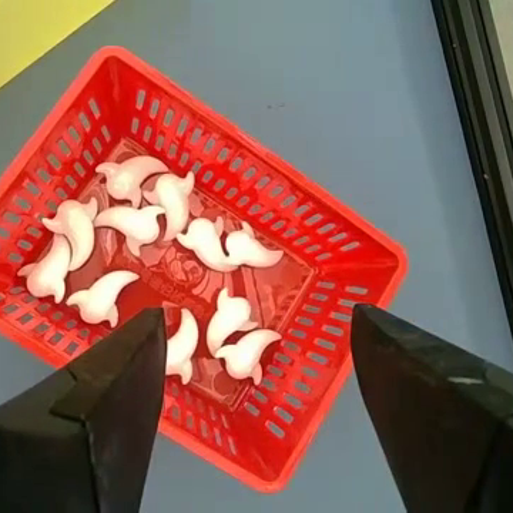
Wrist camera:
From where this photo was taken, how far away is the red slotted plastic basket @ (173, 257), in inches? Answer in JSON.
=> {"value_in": 9.0}
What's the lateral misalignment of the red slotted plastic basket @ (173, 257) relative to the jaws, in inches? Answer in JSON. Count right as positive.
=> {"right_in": -1.2}
